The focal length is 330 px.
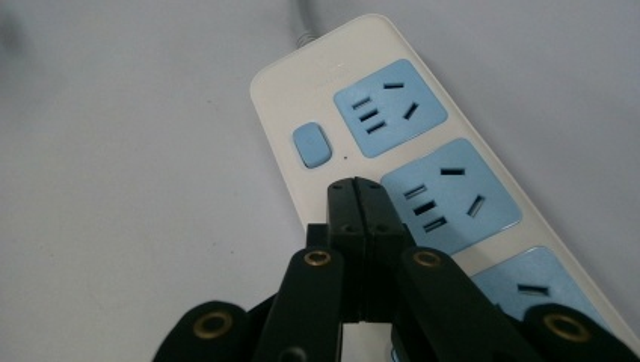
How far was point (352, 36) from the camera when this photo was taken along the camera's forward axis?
0.14m

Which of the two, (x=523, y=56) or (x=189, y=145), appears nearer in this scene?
(x=523, y=56)

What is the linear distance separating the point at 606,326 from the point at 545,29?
134 mm

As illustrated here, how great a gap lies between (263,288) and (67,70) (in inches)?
9.04

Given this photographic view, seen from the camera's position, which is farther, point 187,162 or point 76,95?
point 76,95

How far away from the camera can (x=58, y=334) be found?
16.1cm

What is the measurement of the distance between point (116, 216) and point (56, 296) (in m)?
0.05

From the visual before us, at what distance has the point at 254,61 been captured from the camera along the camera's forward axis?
0.19 meters

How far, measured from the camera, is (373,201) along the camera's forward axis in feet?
0.28

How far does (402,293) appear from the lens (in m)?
0.07

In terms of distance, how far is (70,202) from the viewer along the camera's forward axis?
0.627 feet

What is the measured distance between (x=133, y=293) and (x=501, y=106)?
0.629ft

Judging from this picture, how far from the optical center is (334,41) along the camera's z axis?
0.14 m

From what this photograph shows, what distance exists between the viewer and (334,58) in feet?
0.46

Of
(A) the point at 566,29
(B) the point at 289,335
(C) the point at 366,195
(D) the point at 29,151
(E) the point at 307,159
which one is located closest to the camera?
(B) the point at 289,335

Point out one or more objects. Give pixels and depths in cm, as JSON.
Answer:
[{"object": "blue switch button", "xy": [313, 144], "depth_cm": 12.6}, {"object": "strip", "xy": [317, 68], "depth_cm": 14.1}]

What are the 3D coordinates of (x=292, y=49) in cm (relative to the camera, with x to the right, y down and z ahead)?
(-1.6, -7.5, 18.7)

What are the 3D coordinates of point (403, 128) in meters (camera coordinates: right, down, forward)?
(0.031, -0.019, 0.120)
